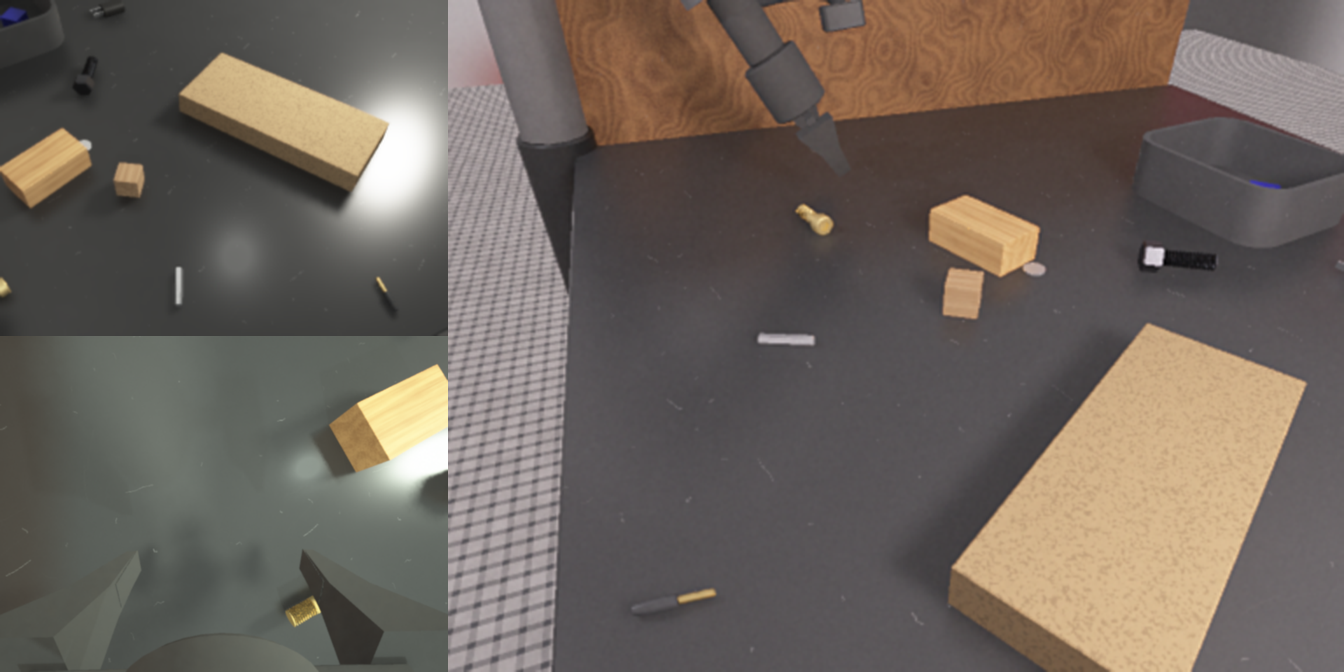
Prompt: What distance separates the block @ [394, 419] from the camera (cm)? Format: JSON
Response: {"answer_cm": 16.1}

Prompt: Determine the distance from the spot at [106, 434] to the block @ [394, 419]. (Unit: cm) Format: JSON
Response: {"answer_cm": 22.0}

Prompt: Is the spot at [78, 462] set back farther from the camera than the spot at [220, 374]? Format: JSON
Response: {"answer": false}

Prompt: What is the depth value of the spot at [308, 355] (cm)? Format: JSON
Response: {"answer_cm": 19.6}

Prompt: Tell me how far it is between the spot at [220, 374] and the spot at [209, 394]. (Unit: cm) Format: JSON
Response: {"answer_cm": 2.3}

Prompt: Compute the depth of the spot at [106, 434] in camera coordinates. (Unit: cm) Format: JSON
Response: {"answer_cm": 15.8}

